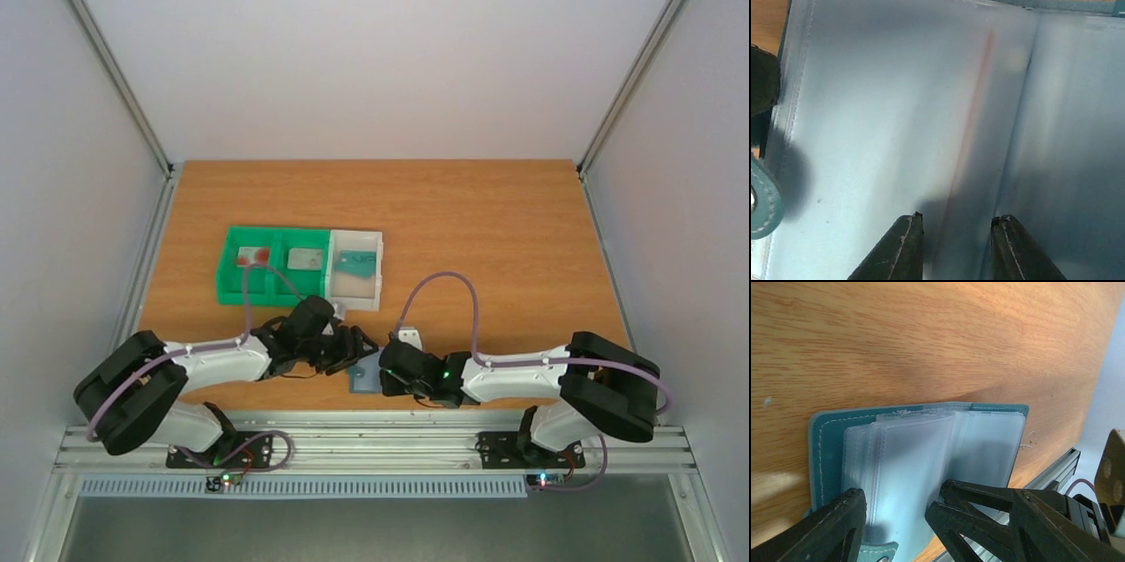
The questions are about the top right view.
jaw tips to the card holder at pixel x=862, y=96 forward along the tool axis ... 1.8 cm
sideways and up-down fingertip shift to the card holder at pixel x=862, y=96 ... 2.5 cm left, 3.1 cm up
